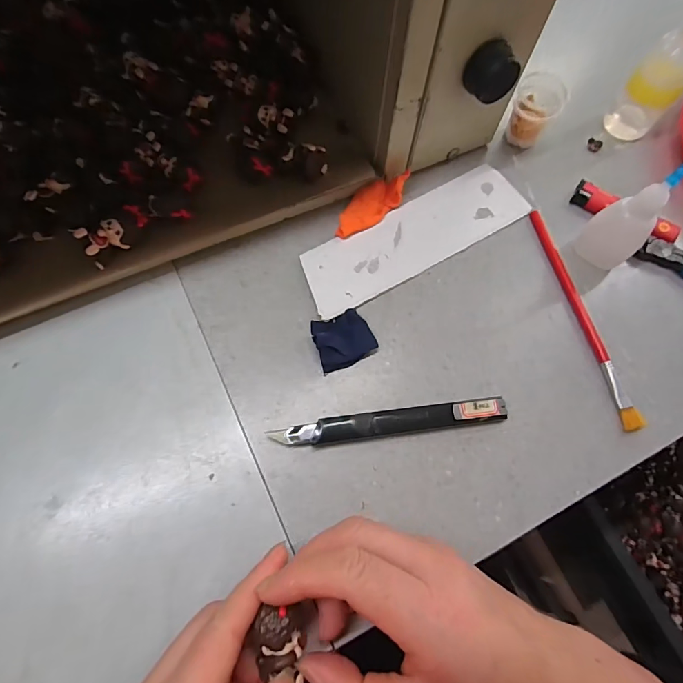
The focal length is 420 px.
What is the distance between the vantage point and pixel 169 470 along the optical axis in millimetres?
249

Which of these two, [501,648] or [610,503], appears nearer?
[501,648]

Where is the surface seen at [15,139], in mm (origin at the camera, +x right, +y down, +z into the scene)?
(-232, -144, 300)

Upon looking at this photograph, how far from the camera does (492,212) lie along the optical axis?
32.4 cm

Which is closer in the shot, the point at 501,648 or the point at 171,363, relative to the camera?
the point at 501,648

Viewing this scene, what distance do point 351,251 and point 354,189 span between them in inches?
2.02

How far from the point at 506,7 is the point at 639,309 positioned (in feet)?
0.701

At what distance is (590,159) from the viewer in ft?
1.149

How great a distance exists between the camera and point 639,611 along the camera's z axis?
57.4cm

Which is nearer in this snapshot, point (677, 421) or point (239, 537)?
point (239, 537)

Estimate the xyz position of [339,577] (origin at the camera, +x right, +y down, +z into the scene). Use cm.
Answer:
(-0.1, 9.7, 17.4)

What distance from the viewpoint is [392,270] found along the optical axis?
0.303m

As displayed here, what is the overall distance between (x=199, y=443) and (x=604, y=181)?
1.184ft

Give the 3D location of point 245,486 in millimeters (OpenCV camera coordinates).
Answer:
(-56, 85, 247)

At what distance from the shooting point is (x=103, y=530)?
9.36 inches

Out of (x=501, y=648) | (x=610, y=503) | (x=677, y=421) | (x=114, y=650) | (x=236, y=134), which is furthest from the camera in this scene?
(x=610, y=503)

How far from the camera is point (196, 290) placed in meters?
0.291

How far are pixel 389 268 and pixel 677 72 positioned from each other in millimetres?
262

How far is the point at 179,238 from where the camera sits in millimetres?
294

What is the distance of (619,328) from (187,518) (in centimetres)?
31.1

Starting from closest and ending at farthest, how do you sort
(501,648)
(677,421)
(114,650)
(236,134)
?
(501,648) < (114,650) < (677,421) < (236,134)

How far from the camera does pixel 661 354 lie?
290 mm

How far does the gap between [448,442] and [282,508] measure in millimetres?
107
